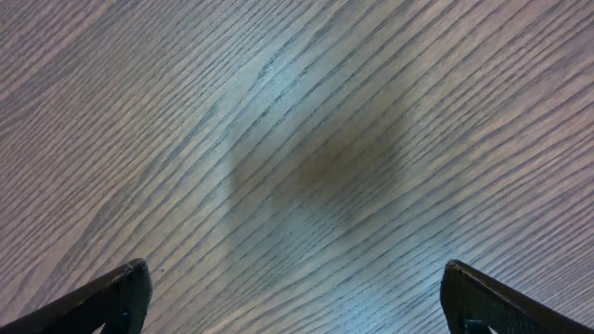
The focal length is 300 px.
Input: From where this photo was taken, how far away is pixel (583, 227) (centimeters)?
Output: 19.7 cm
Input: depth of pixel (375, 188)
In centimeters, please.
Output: 20.1 cm
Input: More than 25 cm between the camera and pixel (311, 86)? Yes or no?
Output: no
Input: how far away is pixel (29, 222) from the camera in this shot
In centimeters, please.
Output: 21.9 cm
